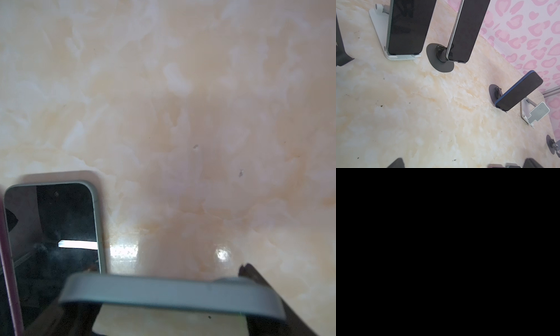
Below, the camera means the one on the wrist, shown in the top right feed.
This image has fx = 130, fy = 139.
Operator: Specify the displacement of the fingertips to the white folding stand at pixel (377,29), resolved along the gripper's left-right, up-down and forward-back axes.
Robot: Left: 166 millimeters, up: 81 millimeters, forward: 216 millimeters
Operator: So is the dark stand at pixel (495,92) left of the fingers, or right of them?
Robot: Right
